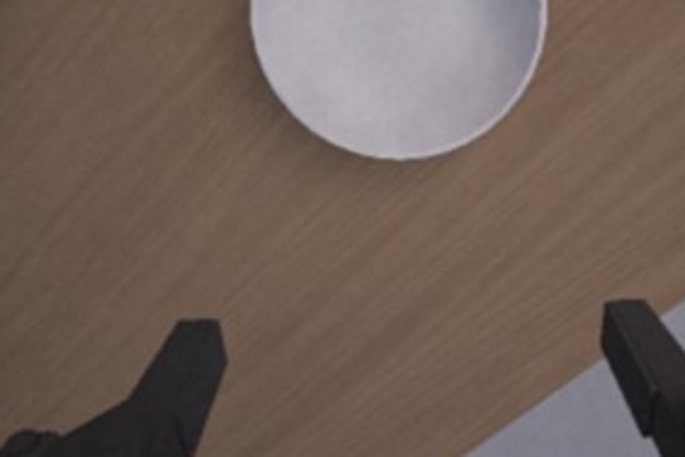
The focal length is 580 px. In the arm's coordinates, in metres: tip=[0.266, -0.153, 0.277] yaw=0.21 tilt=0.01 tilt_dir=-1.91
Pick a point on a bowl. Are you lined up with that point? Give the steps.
Bowl: at (399, 10)
Spot straight below the gripper: (403, 33)
Gap right in the image ≈ -0.002 m
Gap up in the image ≈ 0.015 m
Image right, in the arm's axes = (cos(yaw), sin(yaw)) = (cos(0.21), sin(0.21)) = (0.978, 0.208)
Image up, in the arm's axes = (-sin(yaw), cos(yaw)) = (-0.208, 0.978)
Move = gap right × image right + gap up × image up = -0.002 × (0.978, 0.208) + 0.015 × (-0.208, 0.978) = (-0.005, 0.014) m
New position = tip + move = (0.266, -0.153) + (-0.005, 0.014) = (0.261, -0.139) m
Distance to move = √((-0.005)² + 0.014²) = 0.015 m
Lined up (within 0.02 m)? 0.015 < 0.02, so yes
